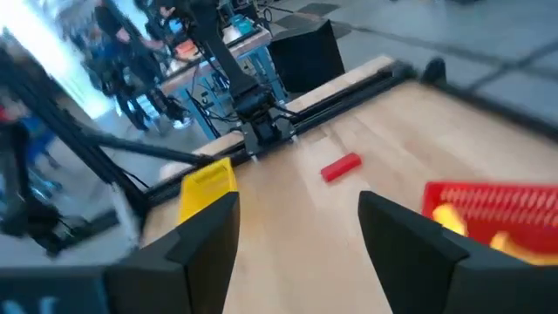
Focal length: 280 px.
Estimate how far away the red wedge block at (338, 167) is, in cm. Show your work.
Real size ≈ 7.4 cm
Edges: (322, 177), (358, 157)
Size in the image = √((358 - 322)² + (177 - 157)²) = 41 px
Depth = focal length · real size / size in the image = 280 · 7.4 / 41 = 50.5 cm
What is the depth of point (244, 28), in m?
1.874
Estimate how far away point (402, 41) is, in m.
2.866
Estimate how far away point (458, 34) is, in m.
2.533
